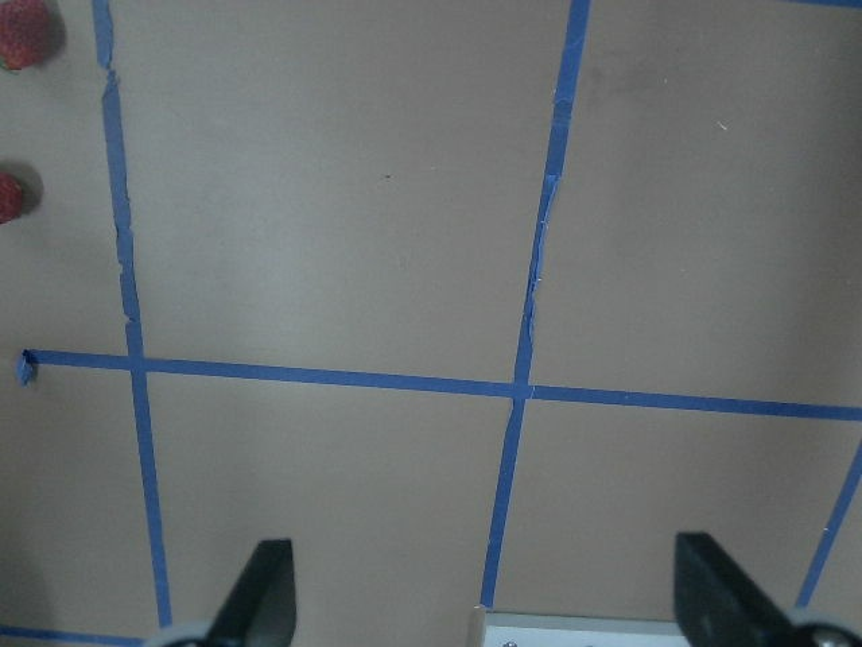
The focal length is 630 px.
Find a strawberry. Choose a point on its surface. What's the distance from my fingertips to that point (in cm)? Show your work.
Where the fingertips would meet: at (480, 550), depth ≈ 16.0 cm
Strawberry: at (10, 189), depth ≈ 33.7 cm
Ahead = object depth − fingertip depth = 33.7 − 16.0 = 17.7 cm
Right of the fingertips ≈ -24.2 cm
Down from the fingertips ≈ -13.2 cm
Straight-line distance = √(ahead² + right² + down²) = √(17.7² + (-24.2)² + (-13.2)²) = 32.8 cm
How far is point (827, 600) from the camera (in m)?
0.466
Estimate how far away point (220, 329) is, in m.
0.385
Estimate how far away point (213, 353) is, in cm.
39.1
